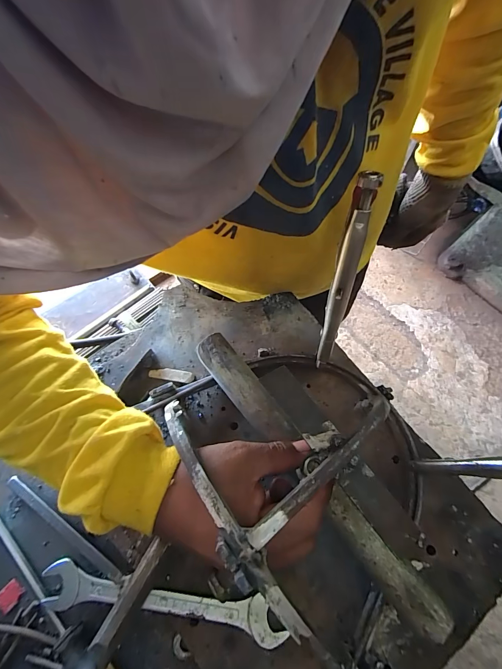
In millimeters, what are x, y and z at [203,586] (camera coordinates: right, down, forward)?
(-41, 218, 277)

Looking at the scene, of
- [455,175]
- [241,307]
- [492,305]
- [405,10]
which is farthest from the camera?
[492,305]

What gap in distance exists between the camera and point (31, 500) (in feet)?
1.006

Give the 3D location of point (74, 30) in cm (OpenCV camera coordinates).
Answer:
(-6.4, -11.0, 11.6)

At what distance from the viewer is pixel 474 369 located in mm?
1237

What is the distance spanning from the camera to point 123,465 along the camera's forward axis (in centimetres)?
21.1

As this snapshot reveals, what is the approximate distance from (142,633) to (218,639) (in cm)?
7.1

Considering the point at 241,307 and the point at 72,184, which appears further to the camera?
the point at 241,307

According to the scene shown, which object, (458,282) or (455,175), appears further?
(458,282)

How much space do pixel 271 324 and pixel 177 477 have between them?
19.4 cm

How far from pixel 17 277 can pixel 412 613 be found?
35.8cm

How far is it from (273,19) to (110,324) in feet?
1.992

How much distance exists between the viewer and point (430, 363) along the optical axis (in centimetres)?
124.2

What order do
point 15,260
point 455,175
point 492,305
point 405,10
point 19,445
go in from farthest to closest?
point 492,305
point 455,175
point 19,445
point 15,260
point 405,10

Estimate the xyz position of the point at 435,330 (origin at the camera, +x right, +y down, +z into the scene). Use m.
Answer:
(0.747, -0.016, 1.296)

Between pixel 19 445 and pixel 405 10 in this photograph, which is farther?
pixel 19 445

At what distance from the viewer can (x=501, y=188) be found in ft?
3.702

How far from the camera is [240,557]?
0.594 ft

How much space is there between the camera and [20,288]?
201 millimetres

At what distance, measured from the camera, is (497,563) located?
0.284 m

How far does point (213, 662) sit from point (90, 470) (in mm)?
202

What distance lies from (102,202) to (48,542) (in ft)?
1.046

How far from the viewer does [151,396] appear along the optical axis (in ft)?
0.983
